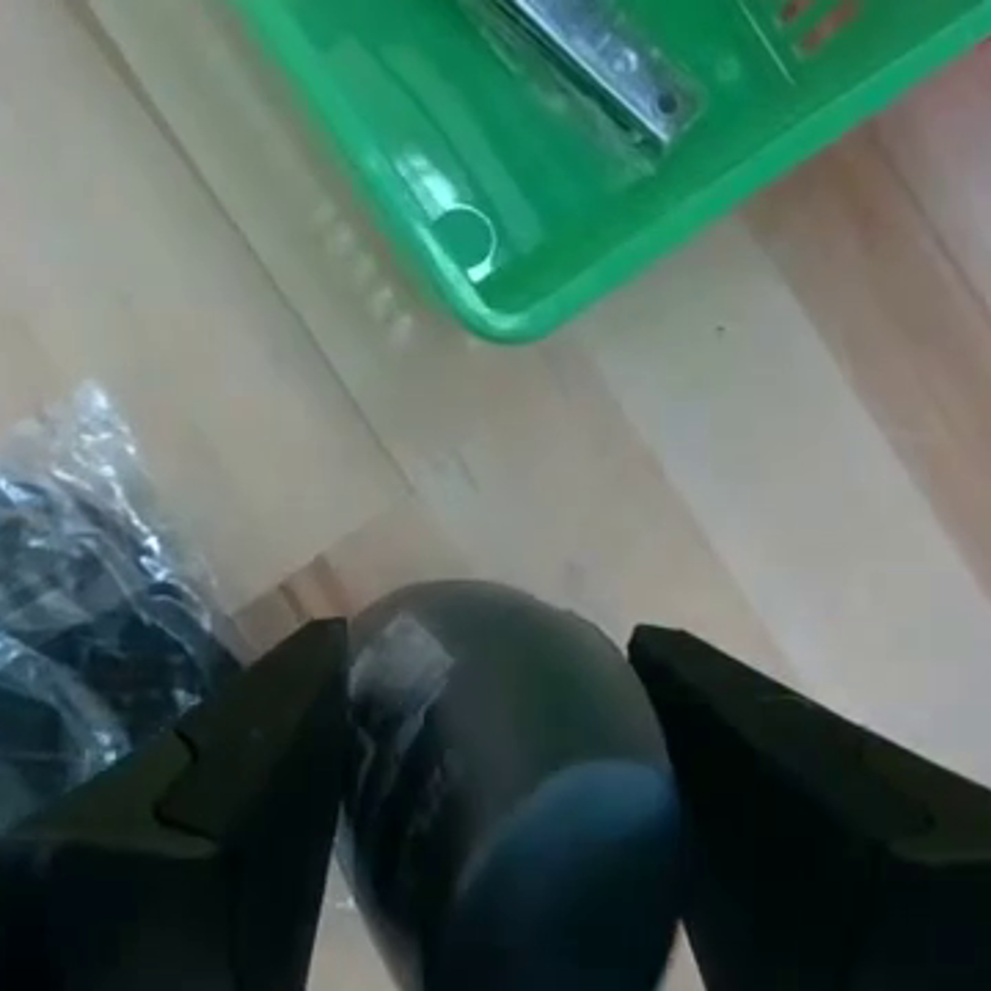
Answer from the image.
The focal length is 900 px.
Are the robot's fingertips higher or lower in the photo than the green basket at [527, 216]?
Lower.
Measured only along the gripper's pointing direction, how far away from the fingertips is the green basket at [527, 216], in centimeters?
~8.6cm.
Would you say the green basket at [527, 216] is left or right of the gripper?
Right.
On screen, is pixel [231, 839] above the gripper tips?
No.
